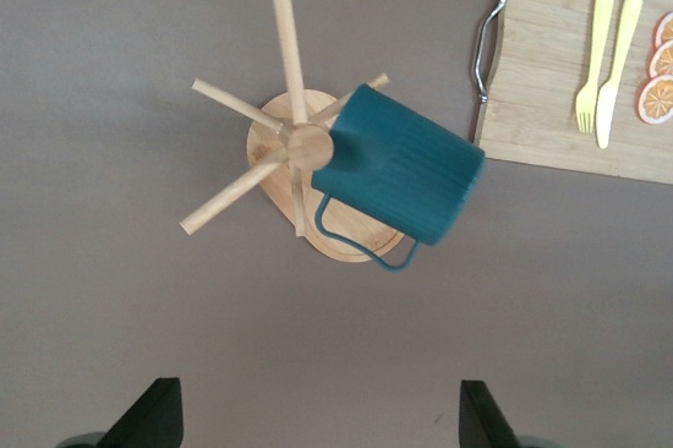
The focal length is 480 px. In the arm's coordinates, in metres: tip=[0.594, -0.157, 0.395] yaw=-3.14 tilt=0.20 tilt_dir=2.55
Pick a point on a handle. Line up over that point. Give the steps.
Handle: pixel (366, 251)
Where the gripper would land: (285, 217)
Gap right in the picture ≈ 0.087 m
Gap up in the picture ≈ -0.033 m
Picture right, in the arm's axes = (cos(yaw), sin(yaw)) = (cos(-3.14), sin(-3.14)) = (-1.000, -0.002)
Picture up, in the arm's axes = (-sin(yaw), cos(yaw)) = (0.002, -1.000)
Move = gap right · picture right + gap up · picture up = 0.087 · (-1.000, -0.002) + (-0.033) · (0.002, -1.000) = (-0.087, 0.033) m
Target = tip + move = (0.594, -0.157) + (-0.087, 0.033) = (0.507, -0.124) m
Length of the move = √((-0.087)² + 0.033²) = 0.093 m
Lined up before moving (within 0.02 m)? 0.093 ≥ 0.02, so no
